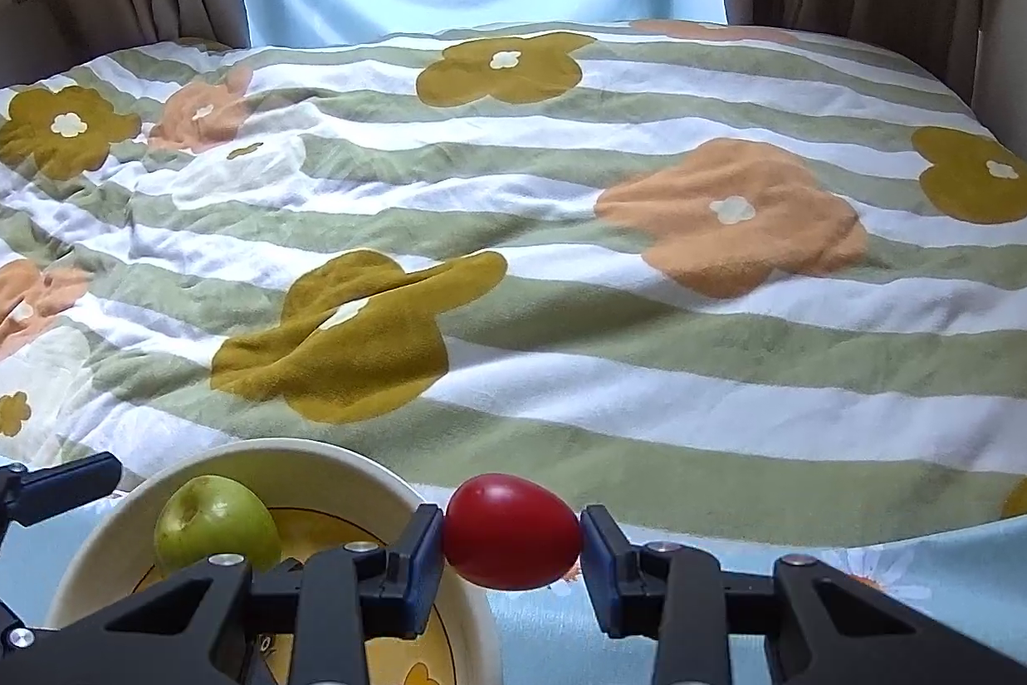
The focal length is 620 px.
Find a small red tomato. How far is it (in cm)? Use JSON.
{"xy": [510, 535], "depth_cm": 13.1}
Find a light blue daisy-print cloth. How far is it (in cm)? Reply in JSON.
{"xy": [985, 587], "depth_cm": 19.2}
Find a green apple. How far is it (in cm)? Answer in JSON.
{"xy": [210, 516], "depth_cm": 20.2}
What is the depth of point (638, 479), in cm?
44.4
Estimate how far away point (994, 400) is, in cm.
39.6
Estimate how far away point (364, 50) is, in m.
0.98
